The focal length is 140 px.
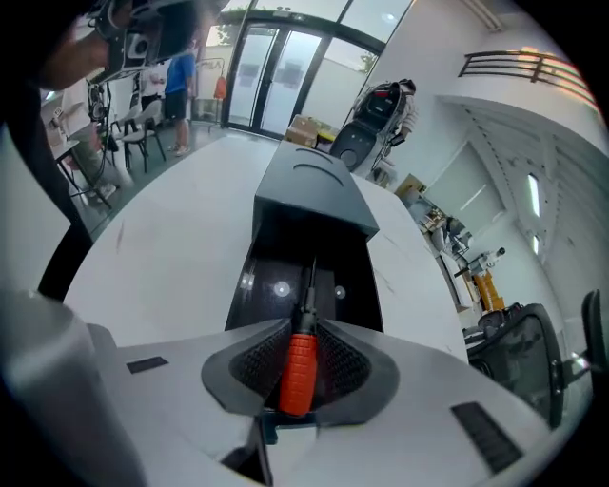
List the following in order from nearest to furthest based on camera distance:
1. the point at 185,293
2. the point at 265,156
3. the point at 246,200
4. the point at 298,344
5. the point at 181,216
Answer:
the point at 298,344
the point at 185,293
the point at 181,216
the point at 246,200
the point at 265,156

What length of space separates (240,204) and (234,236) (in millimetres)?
84

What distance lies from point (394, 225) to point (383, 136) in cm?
115.4

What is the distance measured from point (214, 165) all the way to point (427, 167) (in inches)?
163.34

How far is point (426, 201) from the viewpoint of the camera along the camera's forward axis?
2.800 m

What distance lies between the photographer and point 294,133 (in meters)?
2.260

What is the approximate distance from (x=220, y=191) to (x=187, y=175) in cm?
11.6

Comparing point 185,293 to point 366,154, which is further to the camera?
point 366,154

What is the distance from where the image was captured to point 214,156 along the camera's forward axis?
36.0cm

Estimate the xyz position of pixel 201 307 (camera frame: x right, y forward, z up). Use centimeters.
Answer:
(-12.3, 14.0, -7.4)

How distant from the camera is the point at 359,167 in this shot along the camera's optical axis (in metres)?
1.245

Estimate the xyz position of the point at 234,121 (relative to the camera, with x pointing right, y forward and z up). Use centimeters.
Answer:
(-179.7, 277.1, 316.2)

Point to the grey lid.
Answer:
(313, 189)

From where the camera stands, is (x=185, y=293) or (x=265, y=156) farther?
(x=265, y=156)

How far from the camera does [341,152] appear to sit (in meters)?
1.164

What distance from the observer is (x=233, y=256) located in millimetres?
197

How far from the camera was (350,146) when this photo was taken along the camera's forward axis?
1107mm

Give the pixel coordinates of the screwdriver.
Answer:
(297, 370)

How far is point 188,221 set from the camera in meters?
0.205
